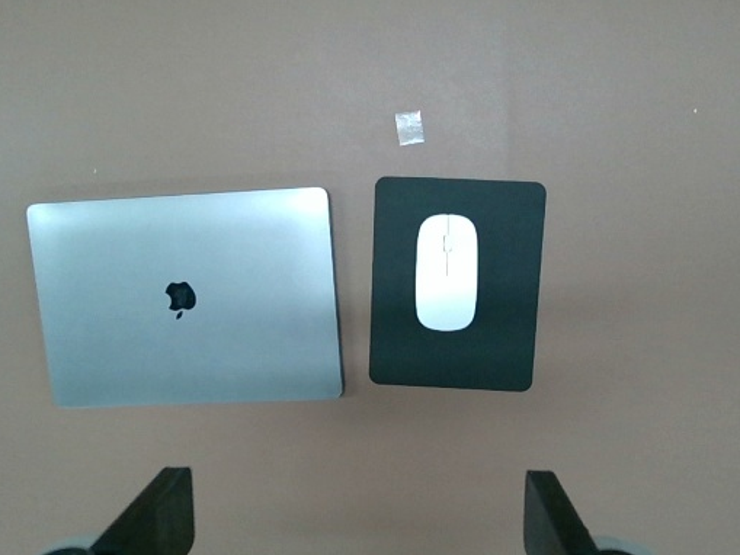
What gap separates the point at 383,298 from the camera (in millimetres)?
561

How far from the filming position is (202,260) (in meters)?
0.564

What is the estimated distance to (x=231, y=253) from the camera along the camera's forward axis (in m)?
0.559

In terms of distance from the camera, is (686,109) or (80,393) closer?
(686,109)

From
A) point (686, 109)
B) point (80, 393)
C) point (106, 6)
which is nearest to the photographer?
point (686, 109)

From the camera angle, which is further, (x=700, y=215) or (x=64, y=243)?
(x=64, y=243)

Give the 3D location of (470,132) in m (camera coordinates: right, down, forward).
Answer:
(0.095, -0.137, 0.529)

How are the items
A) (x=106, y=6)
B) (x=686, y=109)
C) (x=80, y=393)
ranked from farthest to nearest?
(x=80, y=393)
(x=106, y=6)
(x=686, y=109)

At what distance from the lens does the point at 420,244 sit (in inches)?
21.57

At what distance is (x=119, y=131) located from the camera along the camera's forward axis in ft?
1.843

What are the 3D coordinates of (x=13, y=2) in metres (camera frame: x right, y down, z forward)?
(-0.343, -0.266, 0.552)

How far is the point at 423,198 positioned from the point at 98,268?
33.4 centimetres

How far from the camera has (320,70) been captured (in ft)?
1.750

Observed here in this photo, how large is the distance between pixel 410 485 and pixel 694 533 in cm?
29.8

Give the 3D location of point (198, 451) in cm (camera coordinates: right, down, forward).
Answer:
(-18.2, 18.4, 60.7)

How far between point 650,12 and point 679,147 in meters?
0.126

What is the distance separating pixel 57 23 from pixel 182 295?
0.288 m

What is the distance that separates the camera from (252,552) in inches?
24.43

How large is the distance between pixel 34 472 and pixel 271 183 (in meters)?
0.415

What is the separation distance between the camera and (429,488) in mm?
589

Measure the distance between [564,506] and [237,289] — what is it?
0.473m

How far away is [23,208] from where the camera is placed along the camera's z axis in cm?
58.4
